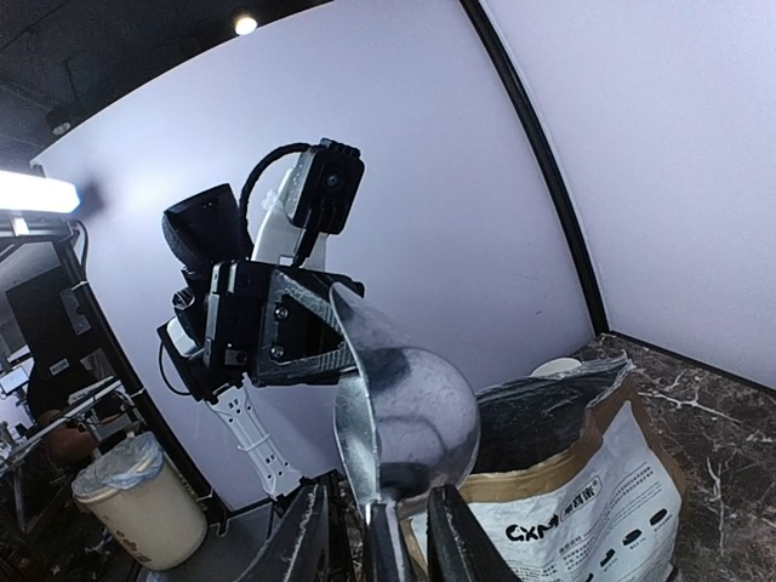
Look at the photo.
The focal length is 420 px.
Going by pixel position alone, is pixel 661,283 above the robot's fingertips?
yes
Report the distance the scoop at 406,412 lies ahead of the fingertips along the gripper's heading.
21 millimeters
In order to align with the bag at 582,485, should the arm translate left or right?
right
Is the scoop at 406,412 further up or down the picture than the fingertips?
up
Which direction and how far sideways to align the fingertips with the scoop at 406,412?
8 millimeters to the right
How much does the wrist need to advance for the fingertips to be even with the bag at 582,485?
102 millimeters
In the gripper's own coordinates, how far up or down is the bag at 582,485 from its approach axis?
141 millimeters down
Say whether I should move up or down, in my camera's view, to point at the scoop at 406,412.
up
